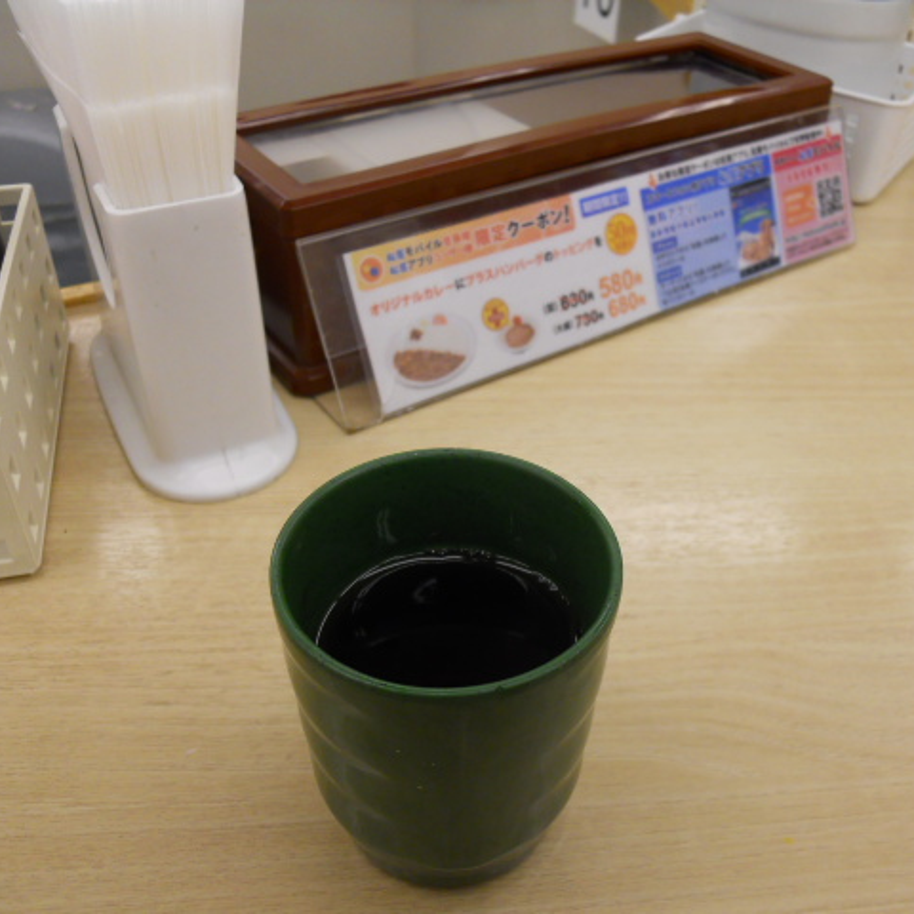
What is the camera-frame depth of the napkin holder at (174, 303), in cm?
37.3
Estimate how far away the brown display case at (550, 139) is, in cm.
48.5
